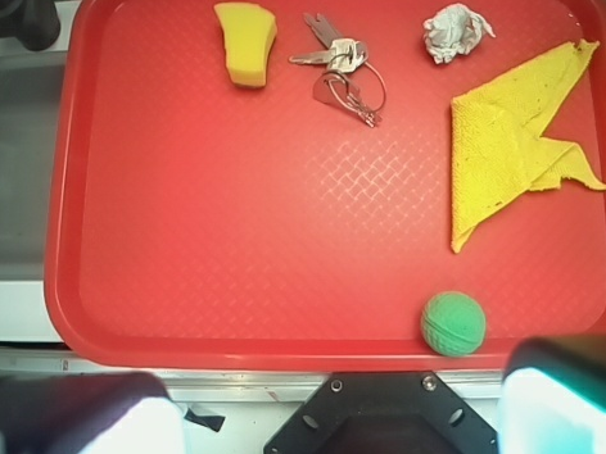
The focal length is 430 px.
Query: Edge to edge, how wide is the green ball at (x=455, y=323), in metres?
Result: About 0.041m.
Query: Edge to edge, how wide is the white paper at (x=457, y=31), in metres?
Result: About 0.044m.
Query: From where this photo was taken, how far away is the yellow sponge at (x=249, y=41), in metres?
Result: Its depth is about 0.296m.
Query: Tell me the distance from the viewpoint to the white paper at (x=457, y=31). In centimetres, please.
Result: 30.1cm.
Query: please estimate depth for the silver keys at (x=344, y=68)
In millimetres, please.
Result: About 309mm.
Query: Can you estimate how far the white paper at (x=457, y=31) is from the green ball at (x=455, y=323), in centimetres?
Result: That's roughly 20.6cm.
